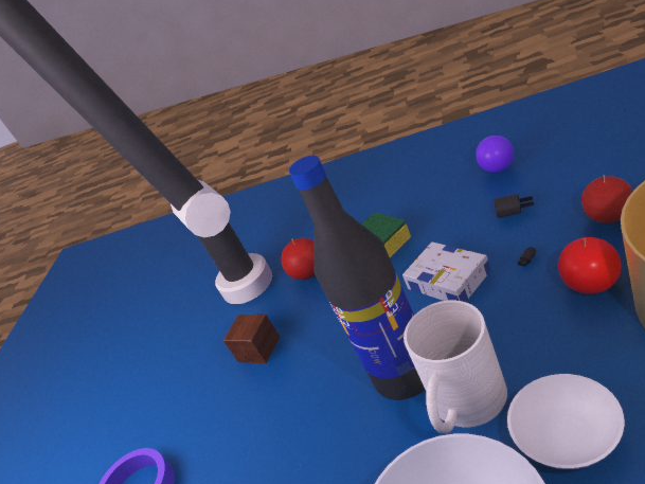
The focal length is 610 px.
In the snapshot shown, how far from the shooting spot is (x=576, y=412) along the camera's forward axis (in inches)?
23.33

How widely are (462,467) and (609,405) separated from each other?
0.15 meters

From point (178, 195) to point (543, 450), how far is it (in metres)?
0.55

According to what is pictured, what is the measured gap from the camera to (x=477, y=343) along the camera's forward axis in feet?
1.88

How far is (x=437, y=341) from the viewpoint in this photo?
66.0 centimetres

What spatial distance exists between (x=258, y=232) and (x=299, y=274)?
21.8 cm

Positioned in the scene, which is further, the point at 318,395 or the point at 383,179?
the point at 383,179

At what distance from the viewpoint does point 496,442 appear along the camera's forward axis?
0.55 m

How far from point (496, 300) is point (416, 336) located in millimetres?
163

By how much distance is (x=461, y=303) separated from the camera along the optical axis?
620 millimetres

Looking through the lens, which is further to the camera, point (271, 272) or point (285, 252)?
point (271, 272)

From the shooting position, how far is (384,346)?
637 millimetres

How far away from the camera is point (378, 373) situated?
667mm

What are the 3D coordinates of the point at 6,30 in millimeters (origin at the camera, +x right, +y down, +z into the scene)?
(-353, -237, 675)

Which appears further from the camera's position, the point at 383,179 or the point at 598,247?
the point at 383,179

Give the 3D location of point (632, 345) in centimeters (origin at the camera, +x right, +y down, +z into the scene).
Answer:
(32.0, 10.7, 63.0)

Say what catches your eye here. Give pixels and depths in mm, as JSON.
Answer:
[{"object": "bowl", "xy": [566, 420], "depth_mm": 590}, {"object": "box", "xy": [447, 272], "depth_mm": 779}, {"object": "mug", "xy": [461, 376], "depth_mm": 582}, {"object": "plug", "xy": [511, 204], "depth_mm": 847}]

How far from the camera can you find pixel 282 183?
120.2 centimetres
